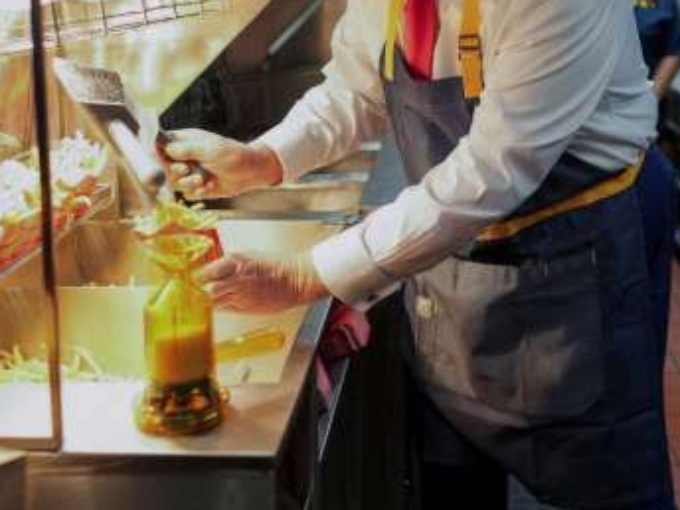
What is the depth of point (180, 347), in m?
1.164
